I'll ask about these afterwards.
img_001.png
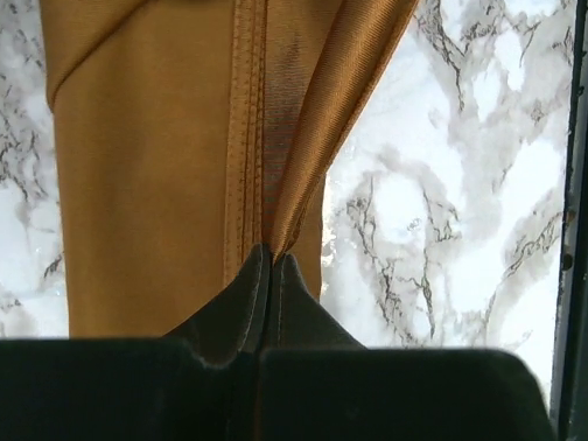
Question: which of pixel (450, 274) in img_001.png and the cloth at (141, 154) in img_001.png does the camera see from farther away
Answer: pixel (450, 274) in img_001.png

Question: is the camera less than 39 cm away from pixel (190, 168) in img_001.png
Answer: yes

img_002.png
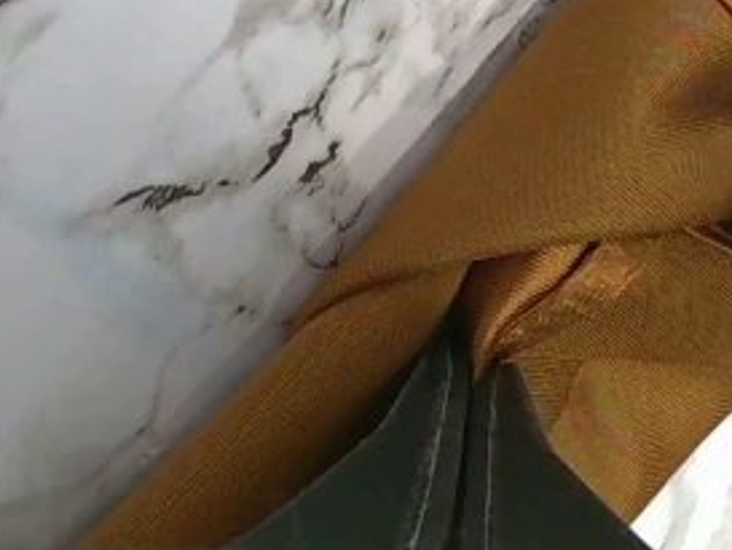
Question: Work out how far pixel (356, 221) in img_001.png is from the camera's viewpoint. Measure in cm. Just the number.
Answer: 20.8

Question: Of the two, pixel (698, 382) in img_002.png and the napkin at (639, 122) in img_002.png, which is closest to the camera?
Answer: napkin at (639, 122) in img_002.png

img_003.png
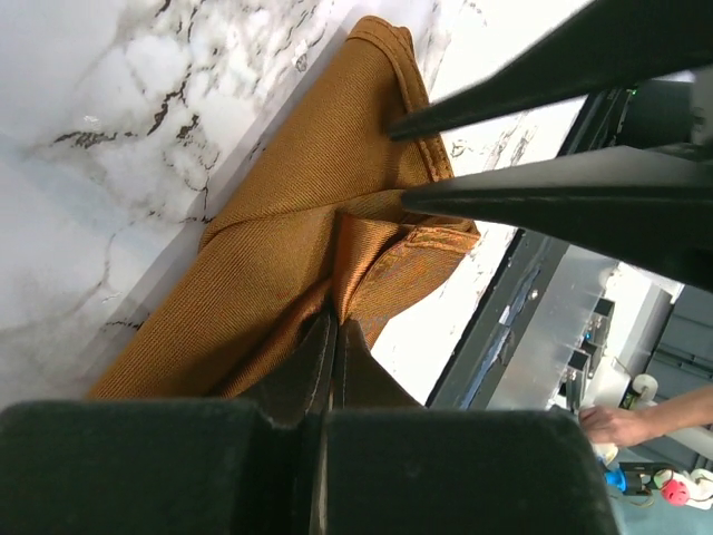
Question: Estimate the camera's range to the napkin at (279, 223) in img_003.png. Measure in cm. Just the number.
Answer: 11.3

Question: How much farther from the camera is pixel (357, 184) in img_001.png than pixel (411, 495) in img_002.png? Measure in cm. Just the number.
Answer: 11.1

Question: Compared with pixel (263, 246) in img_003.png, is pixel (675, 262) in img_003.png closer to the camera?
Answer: yes

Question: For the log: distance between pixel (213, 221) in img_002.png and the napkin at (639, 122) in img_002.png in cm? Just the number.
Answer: 5.6

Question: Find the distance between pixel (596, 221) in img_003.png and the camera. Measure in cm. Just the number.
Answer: 8.6

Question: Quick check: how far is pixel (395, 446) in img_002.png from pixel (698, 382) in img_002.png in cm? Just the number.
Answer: 8.5

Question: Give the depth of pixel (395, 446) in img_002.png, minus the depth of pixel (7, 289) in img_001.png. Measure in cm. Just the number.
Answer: -7.3

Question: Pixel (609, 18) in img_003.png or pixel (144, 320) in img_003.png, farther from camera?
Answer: pixel (144, 320) in img_003.png

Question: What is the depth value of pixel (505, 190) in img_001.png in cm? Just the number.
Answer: 22.4

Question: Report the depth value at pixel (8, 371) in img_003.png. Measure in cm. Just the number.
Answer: 8.6

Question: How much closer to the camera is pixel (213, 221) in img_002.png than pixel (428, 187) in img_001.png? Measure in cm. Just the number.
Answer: 8.5

